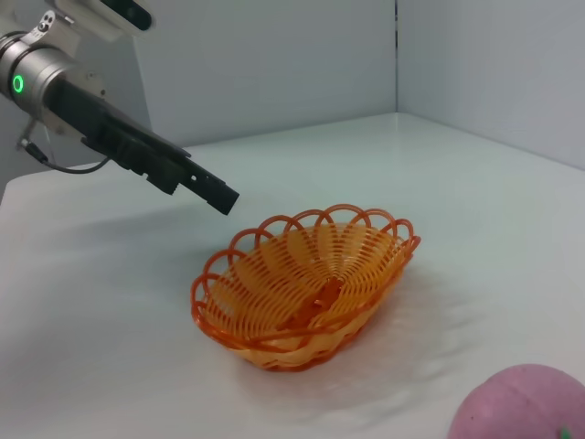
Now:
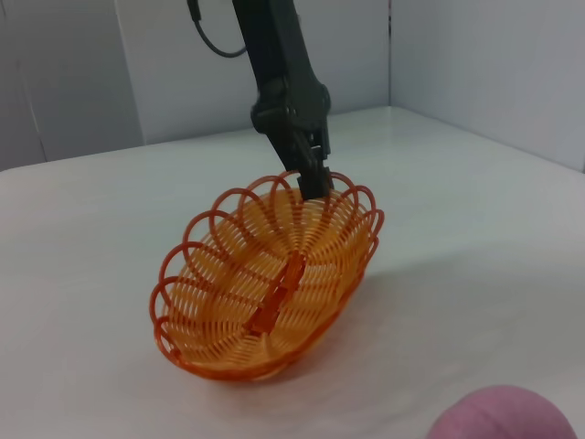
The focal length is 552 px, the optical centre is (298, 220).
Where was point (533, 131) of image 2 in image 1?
[541, 135]
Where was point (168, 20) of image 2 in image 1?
[183, 30]
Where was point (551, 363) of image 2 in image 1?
[570, 350]
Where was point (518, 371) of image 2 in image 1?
[539, 358]
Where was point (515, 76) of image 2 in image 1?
[523, 82]
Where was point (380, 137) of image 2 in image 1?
[390, 142]
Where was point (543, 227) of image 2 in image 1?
[555, 225]
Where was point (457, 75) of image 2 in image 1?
[465, 82]
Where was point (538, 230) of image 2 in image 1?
[550, 229]
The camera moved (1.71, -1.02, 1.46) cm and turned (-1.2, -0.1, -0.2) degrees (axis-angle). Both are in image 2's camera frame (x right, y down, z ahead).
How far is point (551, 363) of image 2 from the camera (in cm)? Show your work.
In image 1: (570, 350)
Lens distortion: small
Corrected for the turn = (570, 350) rotated by (1.2, 0.1, 0.2) degrees = (569, 339)
Parallax in y = 339 - 363 = -24 px
Pixels from centre = 339 - 220 = 119 px
Depth = (focal length × move down - pixels from centre × move ahead) / parallax = (552 × (-1.02) - 119 × 1.46) / (-24) = (-563.04 - 173.74) / (-24) = -736.78 / (-24) = 30.7 cm
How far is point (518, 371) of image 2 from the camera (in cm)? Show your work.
In image 1: (539, 358)
Lens distortion: small
Corrected for the turn = (539, 358) rotated by (1.2, 0.1, 0.2) degrees = (538, 347)
Parallax in y = 347 - 371 = -24 px
Pixels from centre = 347 - 220 = 127 px
Depth = (focal length × move down - pixels from centre × move ahead) / parallax = (552 × (-1.02) - 127 × 1.46) / (-24) = (-563.04 - 185.42) / (-24) = -748.46 / (-24) = 31.2 cm
